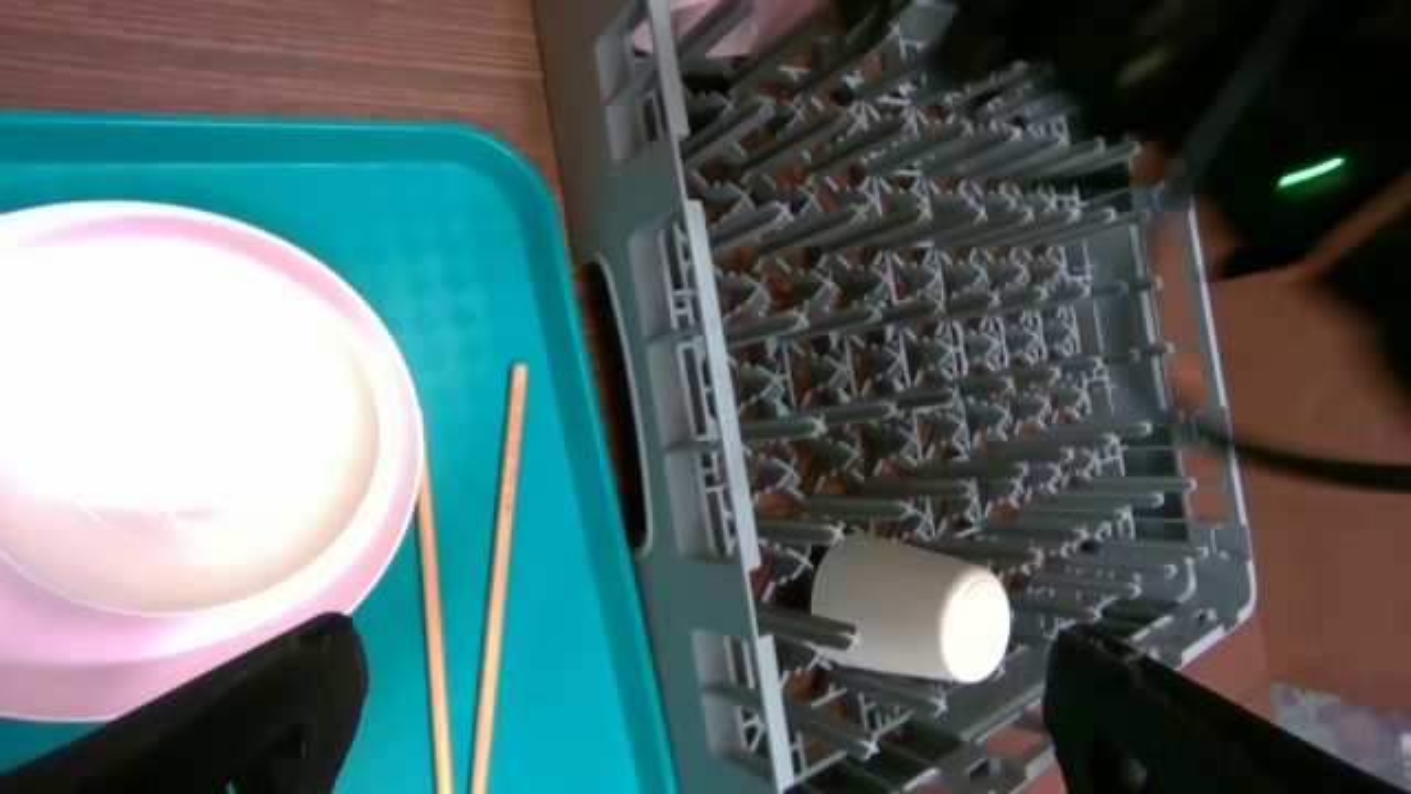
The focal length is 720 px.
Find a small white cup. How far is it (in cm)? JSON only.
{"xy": [922, 603], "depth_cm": 35.4}
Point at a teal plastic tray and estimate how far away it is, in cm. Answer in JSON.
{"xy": [408, 201], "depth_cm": 33.9}
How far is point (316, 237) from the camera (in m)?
0.32
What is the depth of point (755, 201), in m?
0.45
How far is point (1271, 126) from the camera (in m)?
0.20
